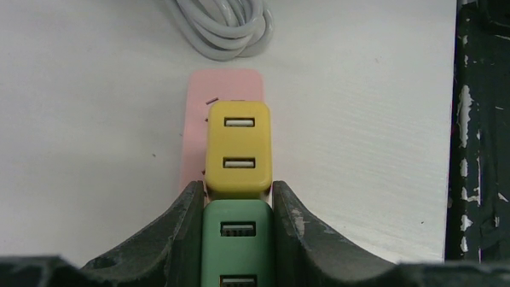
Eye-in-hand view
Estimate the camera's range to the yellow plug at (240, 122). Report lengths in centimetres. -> 15.0 centimetres
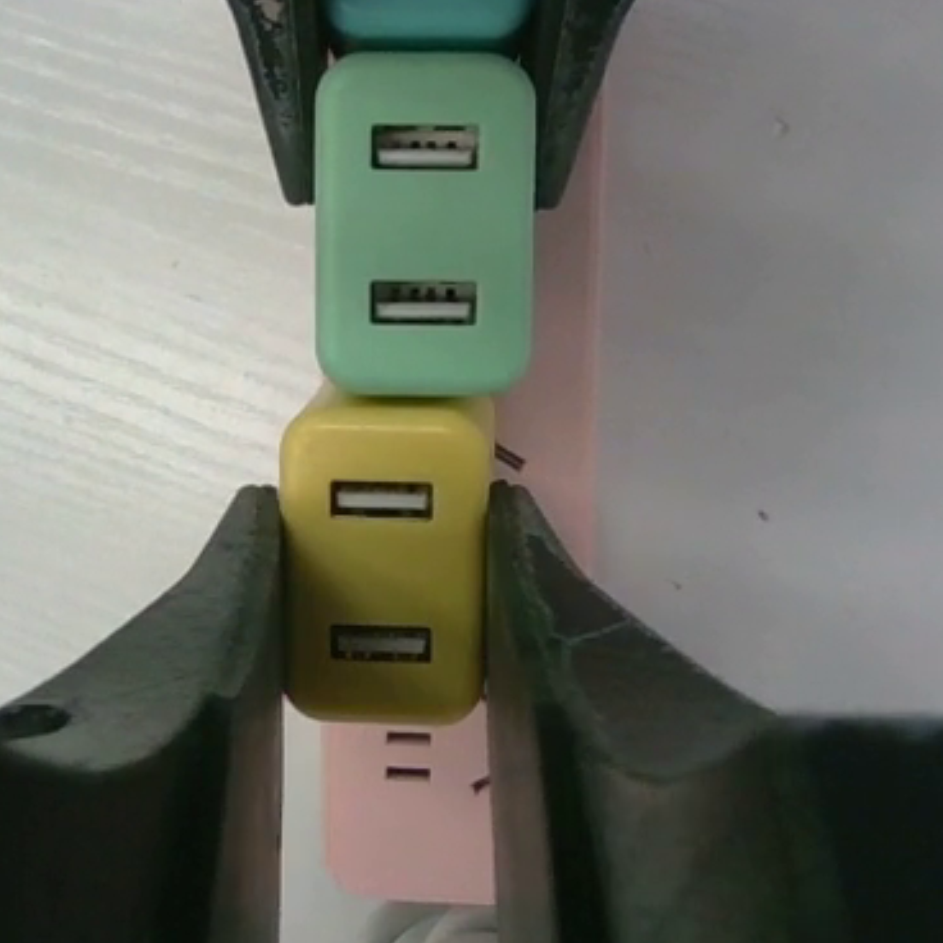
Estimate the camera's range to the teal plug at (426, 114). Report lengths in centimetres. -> 12.7 centimetres
